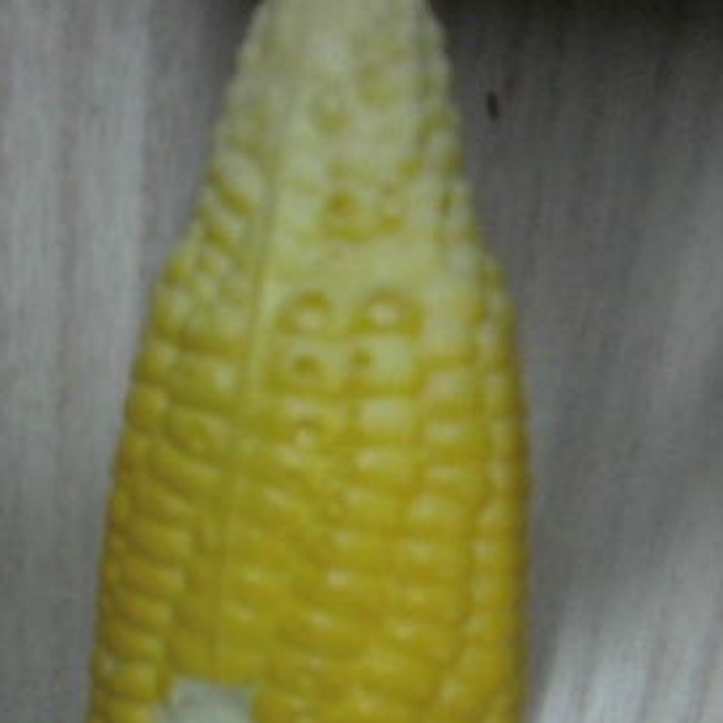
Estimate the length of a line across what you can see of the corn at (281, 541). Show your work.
Physical size ≈ 4.1 cm
Opposite edges: (107, 536), (521, 548)
Size in pixels = √((521 − 107)² + (548 − 536)²) = 414 px
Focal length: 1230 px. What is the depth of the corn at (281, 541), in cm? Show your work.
Distance = focal length × physical size ÷ size in pixels = 1230 × 4.1 ÷ 414 = 12.2 cm
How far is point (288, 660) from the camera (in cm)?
11.7
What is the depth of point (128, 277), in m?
0.171
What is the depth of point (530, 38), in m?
0.152
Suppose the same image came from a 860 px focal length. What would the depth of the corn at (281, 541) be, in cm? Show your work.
Distance = focal length × physical size ÷ size in pixels = 860 × 4.1 ÷ 414 = 8.5 cm
